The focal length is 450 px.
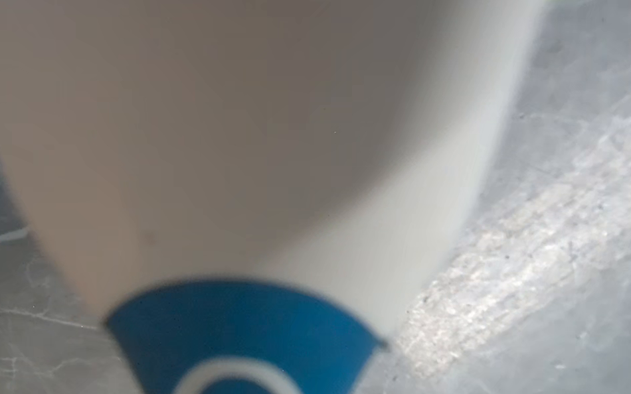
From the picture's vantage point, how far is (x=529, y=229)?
0.120 m

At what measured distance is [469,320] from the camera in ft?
0.424

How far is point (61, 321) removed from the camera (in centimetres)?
14.5

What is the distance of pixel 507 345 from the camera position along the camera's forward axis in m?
0.130

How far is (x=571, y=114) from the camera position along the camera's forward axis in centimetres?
11.2

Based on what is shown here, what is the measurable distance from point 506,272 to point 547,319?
16 mm

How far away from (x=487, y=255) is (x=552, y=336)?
2.8 centimetres

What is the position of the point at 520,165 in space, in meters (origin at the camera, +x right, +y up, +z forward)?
(0.048, 0.007, 0.116)

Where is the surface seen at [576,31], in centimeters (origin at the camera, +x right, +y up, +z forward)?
(5.5, 3.3, 10.7)

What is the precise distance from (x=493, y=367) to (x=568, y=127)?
0.208 ft

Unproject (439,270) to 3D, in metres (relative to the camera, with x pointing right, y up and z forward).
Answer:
(0.032, -0.019, 0.125)

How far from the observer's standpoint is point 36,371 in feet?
0.504

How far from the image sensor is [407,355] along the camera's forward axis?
13.4cm

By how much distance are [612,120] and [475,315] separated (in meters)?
0.054

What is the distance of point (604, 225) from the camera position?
11.8cm

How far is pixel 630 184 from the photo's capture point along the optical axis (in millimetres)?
115
